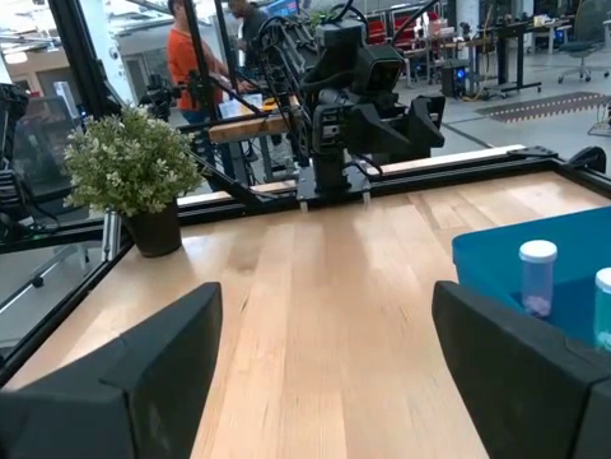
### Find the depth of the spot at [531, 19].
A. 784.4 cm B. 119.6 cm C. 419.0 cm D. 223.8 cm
C

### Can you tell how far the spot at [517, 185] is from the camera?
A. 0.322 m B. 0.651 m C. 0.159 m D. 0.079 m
B

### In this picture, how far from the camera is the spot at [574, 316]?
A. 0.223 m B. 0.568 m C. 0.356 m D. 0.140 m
C

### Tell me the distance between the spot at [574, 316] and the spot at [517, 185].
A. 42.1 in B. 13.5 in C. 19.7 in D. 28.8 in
B

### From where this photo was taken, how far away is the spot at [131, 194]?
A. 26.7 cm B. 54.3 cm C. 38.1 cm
B

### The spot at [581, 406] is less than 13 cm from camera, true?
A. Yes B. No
A

